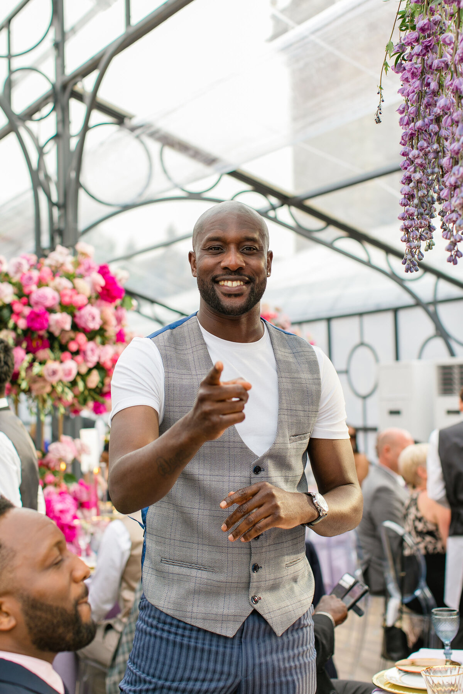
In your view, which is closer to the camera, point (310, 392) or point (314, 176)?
point (310, 392)

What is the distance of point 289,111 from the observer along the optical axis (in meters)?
4.59

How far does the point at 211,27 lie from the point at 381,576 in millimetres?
3792

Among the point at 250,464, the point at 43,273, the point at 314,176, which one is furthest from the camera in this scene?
the point at 314,176

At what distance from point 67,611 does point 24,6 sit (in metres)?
4.50

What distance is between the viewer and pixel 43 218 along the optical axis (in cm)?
663

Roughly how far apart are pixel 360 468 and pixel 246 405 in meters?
4.33

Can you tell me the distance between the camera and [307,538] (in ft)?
12.4

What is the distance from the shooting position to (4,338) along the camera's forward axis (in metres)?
2.72

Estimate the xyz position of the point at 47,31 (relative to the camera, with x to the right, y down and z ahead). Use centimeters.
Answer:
(-114, -196, 402)

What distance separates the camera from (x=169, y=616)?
129 cm

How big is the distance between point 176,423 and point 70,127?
11.3ft

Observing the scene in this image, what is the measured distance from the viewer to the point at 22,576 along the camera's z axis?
1.13m

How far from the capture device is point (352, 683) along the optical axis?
204cm

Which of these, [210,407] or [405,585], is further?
[405,585]

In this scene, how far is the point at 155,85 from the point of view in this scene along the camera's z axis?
4.56 meters

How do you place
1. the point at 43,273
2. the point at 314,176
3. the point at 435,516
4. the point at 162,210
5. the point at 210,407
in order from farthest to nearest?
the point at 162,210
the point at 314,176
the point at 435,516
the point at 43,273
the point at 210,407

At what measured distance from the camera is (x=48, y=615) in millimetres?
1144

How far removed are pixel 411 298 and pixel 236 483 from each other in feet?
24.4

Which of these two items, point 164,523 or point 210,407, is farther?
point 164,523

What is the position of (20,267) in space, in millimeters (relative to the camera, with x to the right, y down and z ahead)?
(-930, -352, 2855)

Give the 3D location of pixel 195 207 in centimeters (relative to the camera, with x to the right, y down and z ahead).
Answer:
(-39, -152, 702)

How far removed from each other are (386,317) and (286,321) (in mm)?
4354
